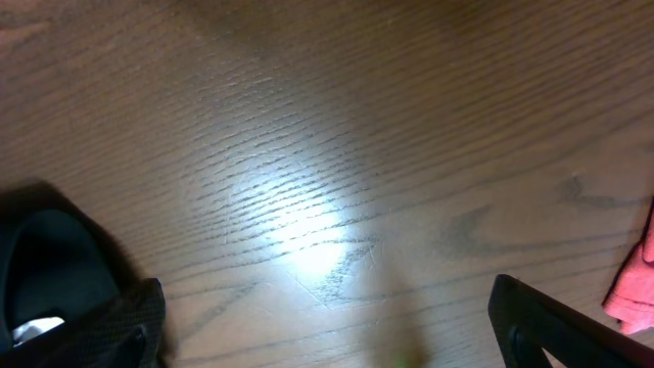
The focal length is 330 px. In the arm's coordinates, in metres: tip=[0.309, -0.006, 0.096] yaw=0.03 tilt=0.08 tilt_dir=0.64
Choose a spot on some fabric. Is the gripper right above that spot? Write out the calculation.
Fabric: at (629, 301)
Going straight down, the gripper lands at: (313, 173)
Offset right in the image ≈ 0.230 m
Offset up in the image ≈ -0.101 m
Image right, in the arm's axes = (cos(yaw), sin(yaw)) = (cos(0.03), sin(0.03)) = (1.000, 0.030)
Image up, in the arm's axes = (-sin(yaw), cos(yaw)) = (-0.030, 1.000)
Move = offset right × image right + offset up × image up = 0.230 × (1.000, 0.030) + (-0.101) × (-0.030, 1.000) = (0.233, -0.094) m
Goal = tip + move = (0.309, -0.006) + (0.233, -0.094) = (0.542, -0.100) m
Length of the move = √(0.233² + (-0.094)²) = 0.251 m
Lined up (within 0.02 m)? 0.251 ≥ 0.02, so no
